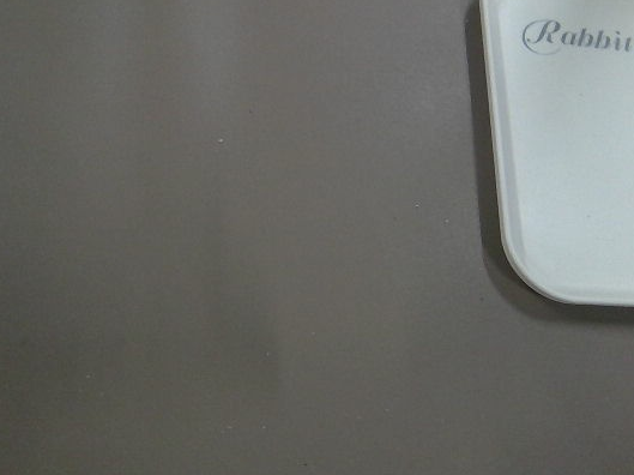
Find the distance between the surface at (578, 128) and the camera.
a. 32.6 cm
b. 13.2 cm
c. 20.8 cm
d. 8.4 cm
a
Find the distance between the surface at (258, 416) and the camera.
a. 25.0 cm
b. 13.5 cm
a
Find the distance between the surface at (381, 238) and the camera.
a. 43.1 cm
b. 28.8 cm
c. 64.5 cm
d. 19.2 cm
b
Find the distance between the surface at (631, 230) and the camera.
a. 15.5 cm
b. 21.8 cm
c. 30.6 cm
c
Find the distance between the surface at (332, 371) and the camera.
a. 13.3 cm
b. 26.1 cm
b
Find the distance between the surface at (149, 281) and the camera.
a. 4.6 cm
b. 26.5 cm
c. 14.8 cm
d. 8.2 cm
b
